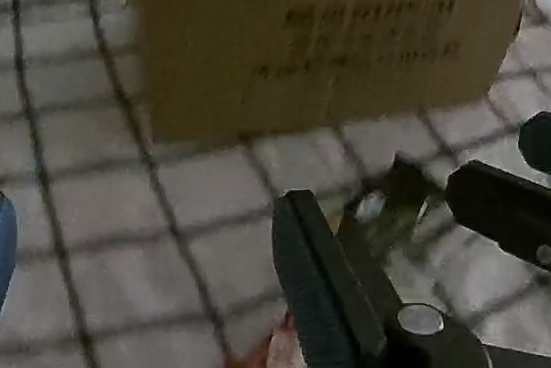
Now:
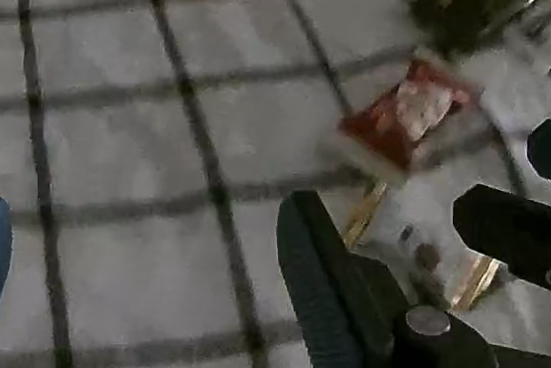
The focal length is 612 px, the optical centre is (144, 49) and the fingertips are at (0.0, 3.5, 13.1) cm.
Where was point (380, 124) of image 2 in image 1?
out of view
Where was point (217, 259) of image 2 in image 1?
out of view
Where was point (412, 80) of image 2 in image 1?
[284, 330]
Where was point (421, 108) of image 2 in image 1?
[289, 358]
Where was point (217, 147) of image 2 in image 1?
out of view
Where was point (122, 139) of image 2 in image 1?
out of view
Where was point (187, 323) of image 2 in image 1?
out of view
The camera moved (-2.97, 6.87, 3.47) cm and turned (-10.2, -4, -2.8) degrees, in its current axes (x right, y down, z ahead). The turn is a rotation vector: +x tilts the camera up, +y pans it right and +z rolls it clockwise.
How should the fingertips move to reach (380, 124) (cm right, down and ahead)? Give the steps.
Same point in image 1: out of view, so can't triangulate
Depth by eye ~ 20.7 cm
Right of the camera ~ 8.5 cm
Down from the camera ~ 2.7 cm
From the fingertips = (right, down, depth) - fingertips = (8.5, 2.7, 20.7) - (0.0, 3.5, 13.1) = (8.5, -0.8, 7.6) cm
Between the fingers? no
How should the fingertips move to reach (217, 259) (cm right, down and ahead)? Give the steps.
Same point in image 1: out of view, so can't triangulate
Depth by eye ~ 19.3 cm
Right of the camera ~ 2.4 cm
Down from the camera ~ 6.9 cm
From the fingertips = (right, down, depth) - fingertips = (2.4, 6.9, 19.3) - (0.0, 3.5, 13.1) = (2.4, 3.4, 6.2) cm
Between the fingers? no
